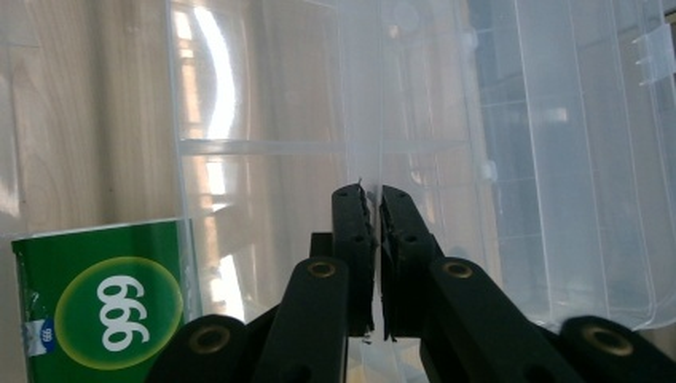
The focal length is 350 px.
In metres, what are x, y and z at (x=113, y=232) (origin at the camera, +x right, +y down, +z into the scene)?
(-0.108, 0.020, 0.167)

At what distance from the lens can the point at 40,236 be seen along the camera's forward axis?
153 mm

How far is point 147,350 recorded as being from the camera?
169 mm

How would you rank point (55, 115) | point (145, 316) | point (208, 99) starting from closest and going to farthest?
point (145, 316) → point (55, 115) → point (208, 99)

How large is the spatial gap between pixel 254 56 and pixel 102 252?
19.3 centimetres

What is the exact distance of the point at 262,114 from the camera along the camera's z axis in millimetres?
286

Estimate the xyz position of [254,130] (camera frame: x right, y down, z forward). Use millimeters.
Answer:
(-68, -50, 282)

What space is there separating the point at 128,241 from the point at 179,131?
115 millimetres

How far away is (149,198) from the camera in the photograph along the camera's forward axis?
0.246 metres

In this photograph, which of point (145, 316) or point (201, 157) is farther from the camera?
point (201, 157)

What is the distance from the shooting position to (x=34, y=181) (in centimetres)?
21.3

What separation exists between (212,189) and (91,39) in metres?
0.130

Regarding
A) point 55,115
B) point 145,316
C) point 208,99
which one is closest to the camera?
point 145,316

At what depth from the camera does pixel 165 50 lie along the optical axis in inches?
10.25

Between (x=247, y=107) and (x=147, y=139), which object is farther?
(x=247, y=107)

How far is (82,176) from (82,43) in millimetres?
90

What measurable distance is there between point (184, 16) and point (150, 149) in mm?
108

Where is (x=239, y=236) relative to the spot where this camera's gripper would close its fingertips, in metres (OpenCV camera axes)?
(-0.084, 0.029, 0.156)

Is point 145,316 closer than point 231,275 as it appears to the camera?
Yes

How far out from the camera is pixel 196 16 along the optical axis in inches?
10.70

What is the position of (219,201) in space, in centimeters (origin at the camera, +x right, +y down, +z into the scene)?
(-9.1, 0.8, 26.6)

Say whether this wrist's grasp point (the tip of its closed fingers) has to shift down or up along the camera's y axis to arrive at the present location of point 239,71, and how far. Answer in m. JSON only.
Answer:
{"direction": "up", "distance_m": 0.105}

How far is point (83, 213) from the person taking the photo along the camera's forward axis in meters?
0.225

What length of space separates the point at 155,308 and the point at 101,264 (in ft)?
0.109

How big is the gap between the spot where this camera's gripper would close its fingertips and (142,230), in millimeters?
124

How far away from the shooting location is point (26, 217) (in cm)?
21.0
